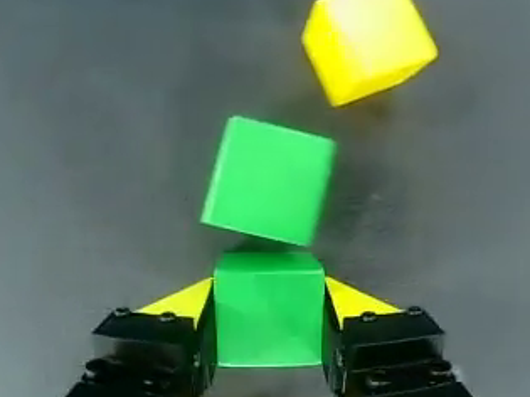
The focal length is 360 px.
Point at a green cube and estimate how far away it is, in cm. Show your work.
Position in the image: (273, 170)
Edges: (215, 168), (324, 195)
Size in pixels = √((324 − 215)² + (195 − 168)²) = 112 px
Actual size ≈ 2.9 cm
Depth = focal length × actual size / size in pixels = 360 × 2.9 / 112 = 9.3 cm
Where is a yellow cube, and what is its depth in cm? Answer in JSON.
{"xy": [365, 36], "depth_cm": 9.7}
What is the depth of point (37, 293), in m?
0.107
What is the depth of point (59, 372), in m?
0.104
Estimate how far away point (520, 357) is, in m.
0.115
